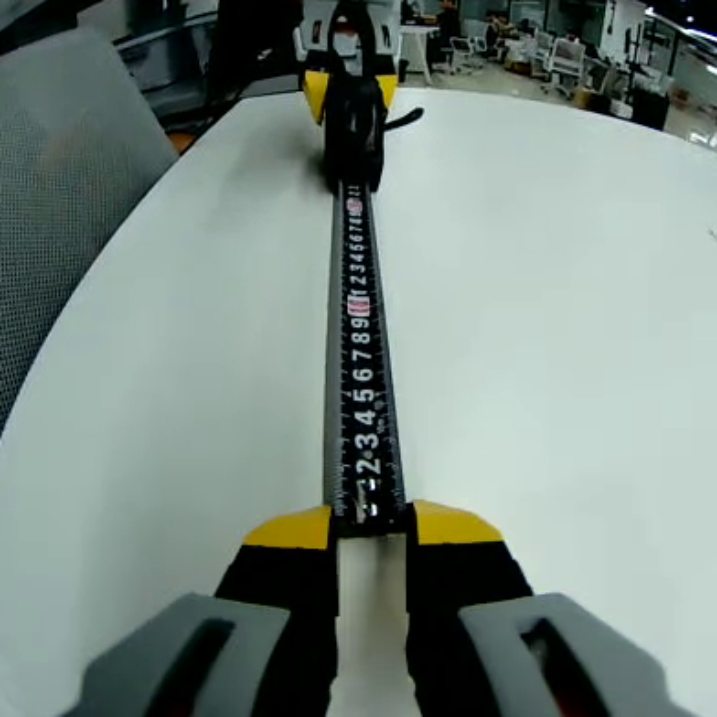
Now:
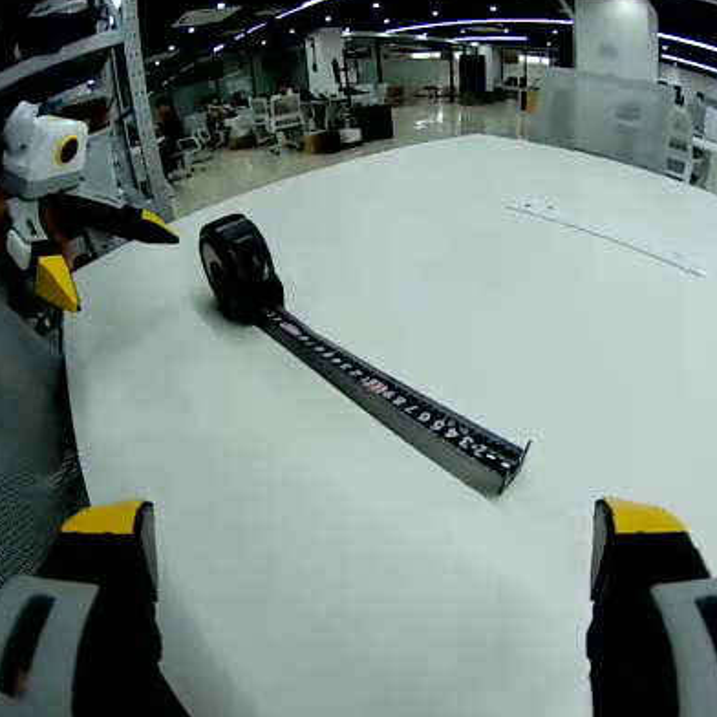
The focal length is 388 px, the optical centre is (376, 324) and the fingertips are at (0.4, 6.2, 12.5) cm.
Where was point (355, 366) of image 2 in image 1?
[366, 274]
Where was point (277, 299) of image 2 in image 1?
[370, 177]
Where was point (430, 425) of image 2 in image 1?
[355, 389]
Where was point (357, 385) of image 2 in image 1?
[343, 293]
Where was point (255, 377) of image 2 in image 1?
[286, 237]
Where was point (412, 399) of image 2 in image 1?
[374, 345]
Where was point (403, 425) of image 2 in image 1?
[332, 366]
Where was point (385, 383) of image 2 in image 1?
[371, 308]
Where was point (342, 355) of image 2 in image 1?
[369, 256]
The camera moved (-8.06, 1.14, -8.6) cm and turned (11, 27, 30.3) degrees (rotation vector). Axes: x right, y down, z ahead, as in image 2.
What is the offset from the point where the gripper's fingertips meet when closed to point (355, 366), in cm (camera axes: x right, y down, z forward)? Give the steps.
Same point in image 1: (366, 274)
Lens distortion: small
Corrected for the turn = (366, 274) rotated by (-11, -27, -30.3) degrees = (167, 411)
Parallax in x = 167 - 355 = -188 px
Pixels from centre = 167 - 376 = -209 px
Depth = (focal length * move right - pixels from centre * move ahead) / parallax = (388 * (-8.06) - (-209) * (-8.6)) / (-188) = (-3127.28 - 1797.4) / (-188) = -4924.68 / (-188) = 26.2 cm
Right of the camera = (x - centre x) * depth / focal length = (355 - 376) * 26.2 / 388 = -1.4 cm
Down from the camera = (y - centre y) * depth / focal length = (366 - 324) * 26.2 / 388 = 2.8 cm
Offset = (right, down, depth) - fingertips = (-1.4, 2.8, 26.2) - (0.4, 6.2, 12.5) = (-1.8, -3.4, 13.7) cm
Would the fingertips close on that exact spot? no
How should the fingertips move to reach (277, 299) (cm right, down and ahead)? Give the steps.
Same point in image 1: (370, 177)
Lens distortion: small
Corrected for the turn = (370, 177) rotated by (-11, -27, -30.3) degrees = (118, 315)
Parallax in x = 118 - 277 = -159 px
Pixels from centre = 118 - 376 = -258 px
Depth = (focal length * move right - pixels from centre * move ahead) / parallax = (388 * (-8.06) - (-258) * (-8.6)) / (-159) = (-3127.28 - 2218.8) / (-159) = -5346.08 / (-159) = 33.6 cm
Right of the camera: about -8.8 cm
Down from the camera: about -2.3 cm
Offset = (right, down, depth) - fingertips = (-8.8, -2.3, 33.6) - (0.4, 6.2, 12.5) = (-9.2, -8.5, 21.1) cm
Would the fingertips close on that exact spot? no
